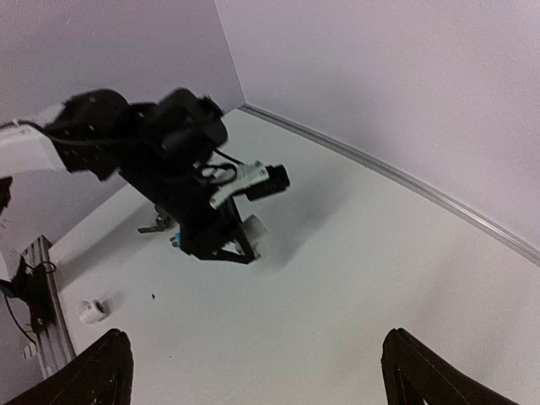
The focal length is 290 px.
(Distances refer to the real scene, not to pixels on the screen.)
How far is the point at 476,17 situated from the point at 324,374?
537 millimetres

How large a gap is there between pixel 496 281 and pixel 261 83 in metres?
0.74

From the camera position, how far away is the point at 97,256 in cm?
57.8

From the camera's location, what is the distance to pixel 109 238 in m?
0.61

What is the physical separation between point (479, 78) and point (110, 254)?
76.3 centimetres

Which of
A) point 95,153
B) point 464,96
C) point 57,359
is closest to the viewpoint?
point 95,153

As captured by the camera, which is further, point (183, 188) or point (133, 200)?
point (133, 200)

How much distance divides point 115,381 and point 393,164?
617 mm

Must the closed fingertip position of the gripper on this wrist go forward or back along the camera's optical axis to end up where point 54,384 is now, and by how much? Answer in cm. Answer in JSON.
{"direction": "back", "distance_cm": 4.5}

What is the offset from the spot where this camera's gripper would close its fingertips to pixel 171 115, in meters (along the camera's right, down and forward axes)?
(-0.086, -0.131, 0.154)

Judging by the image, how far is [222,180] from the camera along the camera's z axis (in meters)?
0.33

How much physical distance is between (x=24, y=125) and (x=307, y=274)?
0.44m

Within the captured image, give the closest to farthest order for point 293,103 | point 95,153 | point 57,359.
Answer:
point 95,153
point 57,359
point 293,103

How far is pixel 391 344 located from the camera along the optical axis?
0.08 metres

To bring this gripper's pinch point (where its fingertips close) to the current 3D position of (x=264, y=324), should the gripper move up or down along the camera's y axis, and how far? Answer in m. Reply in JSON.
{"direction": "down", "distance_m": 0.133}

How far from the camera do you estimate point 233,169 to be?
33.9 cm

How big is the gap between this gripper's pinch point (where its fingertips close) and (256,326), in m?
0.35

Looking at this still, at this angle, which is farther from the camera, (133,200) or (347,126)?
(133,200)

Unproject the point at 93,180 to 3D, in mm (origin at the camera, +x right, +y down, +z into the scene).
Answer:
(-462, -60, 696)

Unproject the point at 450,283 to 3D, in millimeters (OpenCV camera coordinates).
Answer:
(294, 126, 383)

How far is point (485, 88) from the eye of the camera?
1.058ft

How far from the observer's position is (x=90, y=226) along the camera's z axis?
25.66 inches

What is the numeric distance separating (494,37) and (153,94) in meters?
0.75

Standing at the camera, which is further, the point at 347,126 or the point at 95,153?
the point at 347,126

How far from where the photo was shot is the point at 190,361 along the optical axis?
0.40 meters

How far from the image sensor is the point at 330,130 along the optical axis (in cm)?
67.8

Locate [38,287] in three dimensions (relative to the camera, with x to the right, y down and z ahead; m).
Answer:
(-0.527, 0.197, 0.520)
